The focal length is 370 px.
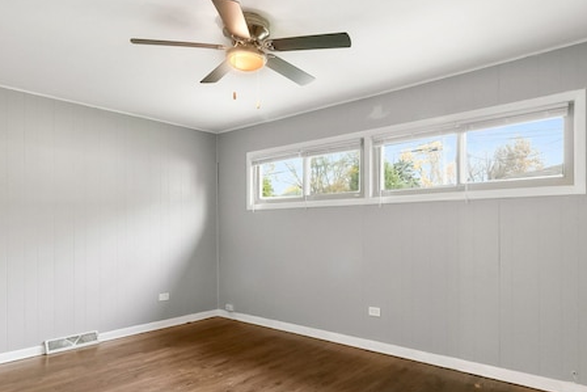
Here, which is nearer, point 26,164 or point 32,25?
point 32,25

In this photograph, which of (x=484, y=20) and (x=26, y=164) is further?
(x=26, y=164)

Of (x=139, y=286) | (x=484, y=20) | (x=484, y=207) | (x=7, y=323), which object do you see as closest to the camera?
(x=484, y=20)

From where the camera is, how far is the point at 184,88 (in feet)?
12.6

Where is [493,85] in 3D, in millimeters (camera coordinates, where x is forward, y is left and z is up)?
(3096, -1689, 918)

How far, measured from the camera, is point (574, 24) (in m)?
2.47

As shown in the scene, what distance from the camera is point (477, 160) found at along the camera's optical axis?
318 centimetres

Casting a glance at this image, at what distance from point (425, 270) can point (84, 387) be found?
121 inches

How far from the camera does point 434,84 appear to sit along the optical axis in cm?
346

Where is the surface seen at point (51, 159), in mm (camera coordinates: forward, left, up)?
(4135, 2534, 368)

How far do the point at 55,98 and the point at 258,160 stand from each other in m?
2.30

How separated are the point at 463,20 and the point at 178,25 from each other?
191 cm

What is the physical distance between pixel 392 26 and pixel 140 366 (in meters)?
3.57

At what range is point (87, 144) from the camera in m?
4.39

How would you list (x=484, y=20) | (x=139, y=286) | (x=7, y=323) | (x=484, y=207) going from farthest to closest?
(x=139, y=286), (x=7, y=323), (x=484, y=207), (x=484, y=20)

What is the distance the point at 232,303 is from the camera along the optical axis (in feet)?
17.1

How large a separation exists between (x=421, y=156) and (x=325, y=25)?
1.59 meters

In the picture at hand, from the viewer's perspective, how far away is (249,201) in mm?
5120

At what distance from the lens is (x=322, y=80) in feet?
11.7

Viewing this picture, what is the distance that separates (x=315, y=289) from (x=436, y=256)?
151 centimetres

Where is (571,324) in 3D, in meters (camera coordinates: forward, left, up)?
(2.58, -2.08, -0.96)

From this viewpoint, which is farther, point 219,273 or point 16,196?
point 219,273

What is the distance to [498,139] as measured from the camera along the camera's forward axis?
308 cm
